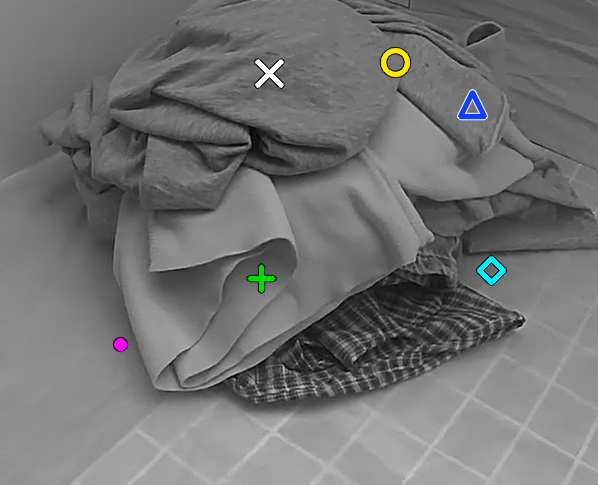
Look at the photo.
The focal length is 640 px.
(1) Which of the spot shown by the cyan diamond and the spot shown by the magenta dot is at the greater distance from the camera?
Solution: The spot shown by the cyan diamond.
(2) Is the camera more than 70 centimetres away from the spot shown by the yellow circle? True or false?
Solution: False.
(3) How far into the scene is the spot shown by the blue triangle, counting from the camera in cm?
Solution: About 42.4 centimetres.
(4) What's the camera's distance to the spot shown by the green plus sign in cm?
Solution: About 35.6 centimetres.
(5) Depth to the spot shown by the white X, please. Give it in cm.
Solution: About 37.2 centimetres.
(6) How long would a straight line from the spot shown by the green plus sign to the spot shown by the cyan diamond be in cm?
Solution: About 19.9 centimetres.
